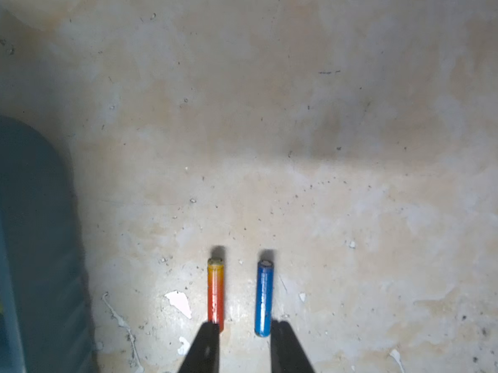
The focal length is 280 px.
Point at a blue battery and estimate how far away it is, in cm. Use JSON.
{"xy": [264, 265], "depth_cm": 16.8}
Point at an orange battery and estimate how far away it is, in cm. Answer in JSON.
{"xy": [213, 264], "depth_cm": 16.7}
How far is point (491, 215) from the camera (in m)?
0.169
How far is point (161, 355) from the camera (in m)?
0.185
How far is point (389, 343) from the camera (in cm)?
18.0
